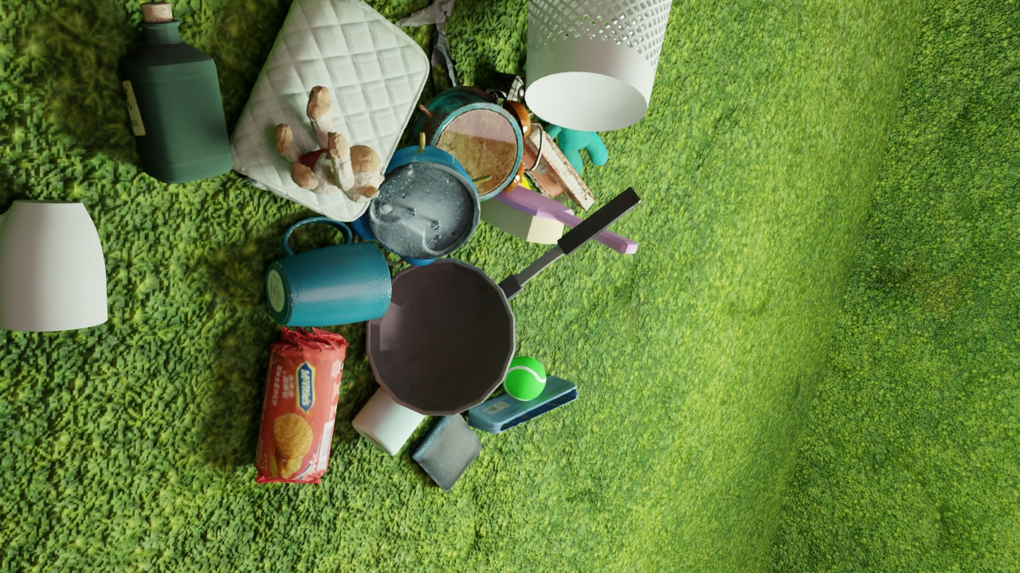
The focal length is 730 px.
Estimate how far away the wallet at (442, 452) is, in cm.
101.5
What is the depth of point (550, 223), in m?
0.853
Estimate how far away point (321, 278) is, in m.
0.693
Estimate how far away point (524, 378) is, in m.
1.038
